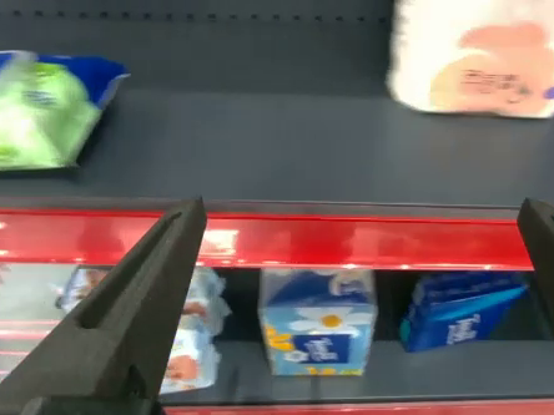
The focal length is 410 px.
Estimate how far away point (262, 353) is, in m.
0.645
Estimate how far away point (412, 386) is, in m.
0.623
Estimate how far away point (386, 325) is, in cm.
68.7
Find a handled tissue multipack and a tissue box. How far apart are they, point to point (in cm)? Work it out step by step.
Handled tissue multipack: at (19, 100), depth ~ 27.0 cm
Tissue box: at (318, 310), depth ~ 48.8 cm
Gap in the image plane ~ 26.7 cm
Depth gap = 48.8 - 27.0 = 21.8 cm
Straight-line distance = sqrt(gap in the image plane**2 + depth gap**2) = sqrt(26.7**2 + 21.8**2) = 34.5 cm
